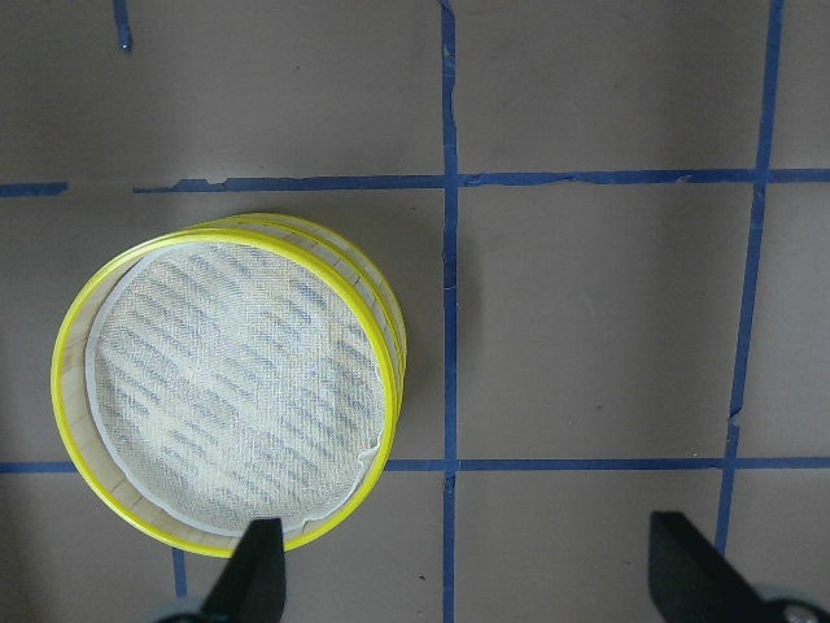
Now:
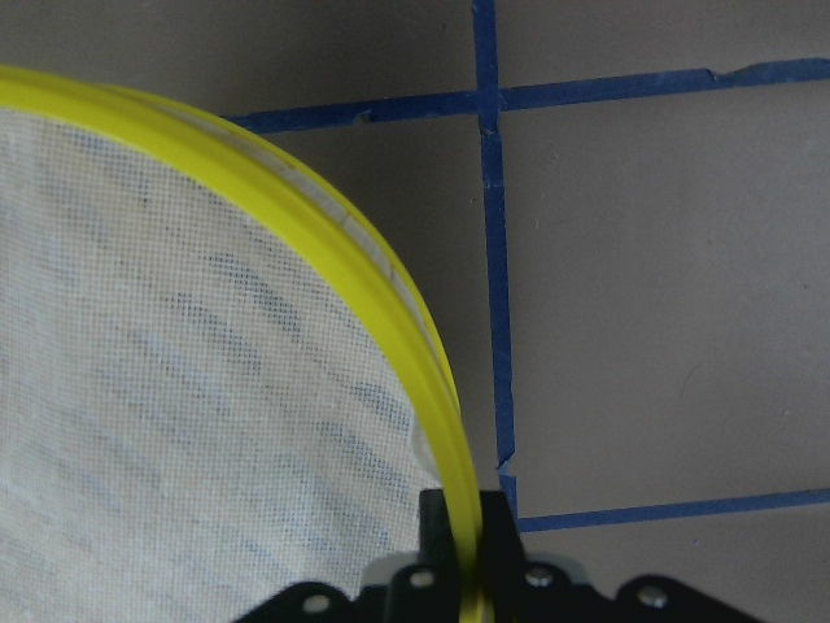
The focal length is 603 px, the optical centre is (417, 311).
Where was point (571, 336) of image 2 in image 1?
[791, 330]
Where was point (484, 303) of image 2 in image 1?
[738, 303]
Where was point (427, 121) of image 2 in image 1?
[722, 185]
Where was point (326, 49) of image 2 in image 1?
[669, 138]
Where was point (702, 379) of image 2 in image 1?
out of view
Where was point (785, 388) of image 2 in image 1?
out of view
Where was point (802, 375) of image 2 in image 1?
out of view
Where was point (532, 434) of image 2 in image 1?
[755, 396]
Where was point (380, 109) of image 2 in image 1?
[695, 175]
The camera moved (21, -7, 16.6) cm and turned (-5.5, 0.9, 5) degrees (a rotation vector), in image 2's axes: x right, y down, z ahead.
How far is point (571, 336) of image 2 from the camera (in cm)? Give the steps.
In image 1: (791, 330)
Lens distortion: small
Corrected for the turn = (791, 330) rotated by (5.5, -0.9, -5) degrees = (777, 240)
Disparity in x = 777 - 571 = 206 px
Pixels from centre = 777 - 417 = 360 px
Depth = (focal length * move right - pixels from centre * move ahead) / disparity = (603 * 21 - 360 * 16.6) / 206 = (12663 - 5976) / 206 = 6687 / 206 = 32.5 cm
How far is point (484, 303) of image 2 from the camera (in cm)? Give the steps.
In image 1: (738, 303)
Lens distortion: small
Corrected for the turn = (738, 303) rotated by (5.5, -0.9, -5) degrees = (724, 218)
Disparity in x = 724 - 484 = 240 px
Pixels from centre = 724 - 417 = 307 px
Depth = (focal length * move right - pixels from centre * move ahead) / disparity = (603 * 21 - 307 * 16.6) / 240 = (12663 - 5096.2) / 240 = 7566.8 / 240 = 31.5 cm
